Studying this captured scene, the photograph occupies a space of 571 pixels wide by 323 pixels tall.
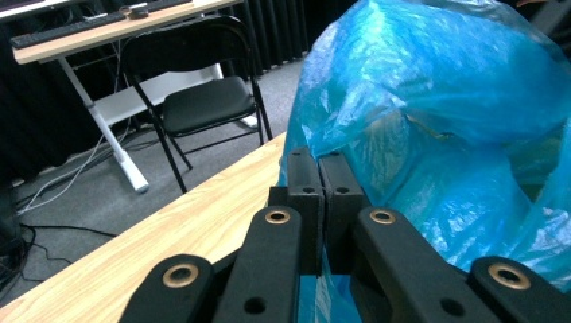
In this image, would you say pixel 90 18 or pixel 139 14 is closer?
pixel 139 14

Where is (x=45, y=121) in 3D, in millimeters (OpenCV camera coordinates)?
(-1398, -231, 1691)

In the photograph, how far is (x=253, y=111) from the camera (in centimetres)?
117.7

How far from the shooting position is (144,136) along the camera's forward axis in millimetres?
1972

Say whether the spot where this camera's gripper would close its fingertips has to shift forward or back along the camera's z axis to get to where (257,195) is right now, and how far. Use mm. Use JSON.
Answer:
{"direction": "forward", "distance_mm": 367}

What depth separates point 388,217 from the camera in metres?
0.072

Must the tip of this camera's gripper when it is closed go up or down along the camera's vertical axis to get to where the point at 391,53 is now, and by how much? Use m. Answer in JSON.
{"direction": "up", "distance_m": 0.053}

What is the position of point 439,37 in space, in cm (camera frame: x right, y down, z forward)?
(7.1, -5.7, 13.2)

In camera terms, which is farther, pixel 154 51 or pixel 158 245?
pixel 154 51

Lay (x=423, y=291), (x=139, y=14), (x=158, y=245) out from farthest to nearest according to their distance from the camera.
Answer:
(x=139, y=14), (x=158, y=245), (x=423, y=291)

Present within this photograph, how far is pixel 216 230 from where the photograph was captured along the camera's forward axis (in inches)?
17.12

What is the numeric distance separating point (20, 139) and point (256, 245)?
2176mm

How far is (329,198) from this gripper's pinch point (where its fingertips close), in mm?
32

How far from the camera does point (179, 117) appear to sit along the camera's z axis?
114.5 cm

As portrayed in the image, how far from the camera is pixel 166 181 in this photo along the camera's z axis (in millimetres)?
1560

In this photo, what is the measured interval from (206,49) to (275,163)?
64.8 cm

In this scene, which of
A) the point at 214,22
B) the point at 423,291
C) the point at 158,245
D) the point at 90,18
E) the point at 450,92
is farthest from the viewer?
the point at 90,18

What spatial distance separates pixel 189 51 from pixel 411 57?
0.998m

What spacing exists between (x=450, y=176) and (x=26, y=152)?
2.215 meters

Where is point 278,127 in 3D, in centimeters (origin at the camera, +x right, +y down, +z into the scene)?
(-3.7, -20.9, 179.8)

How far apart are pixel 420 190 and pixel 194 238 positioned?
1.223 feet

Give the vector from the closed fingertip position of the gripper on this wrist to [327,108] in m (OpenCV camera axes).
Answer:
(0.007, -0.028, 0.006)

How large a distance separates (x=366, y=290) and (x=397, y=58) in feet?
0.312

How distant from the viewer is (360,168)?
0.110 meters

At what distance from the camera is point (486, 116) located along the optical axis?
12.4cm

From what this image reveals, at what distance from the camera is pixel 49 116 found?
1690 millimetres

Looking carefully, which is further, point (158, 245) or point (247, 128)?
point (247, 128)
